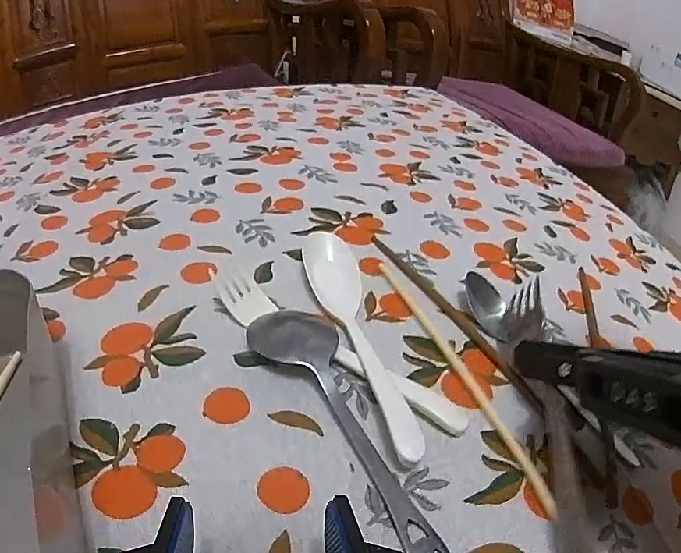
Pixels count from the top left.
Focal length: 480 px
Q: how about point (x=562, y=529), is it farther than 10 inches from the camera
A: no
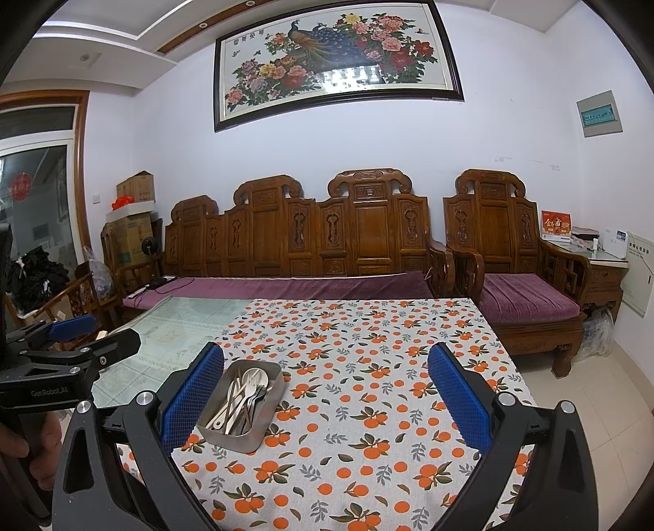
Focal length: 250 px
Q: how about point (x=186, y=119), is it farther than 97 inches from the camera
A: no
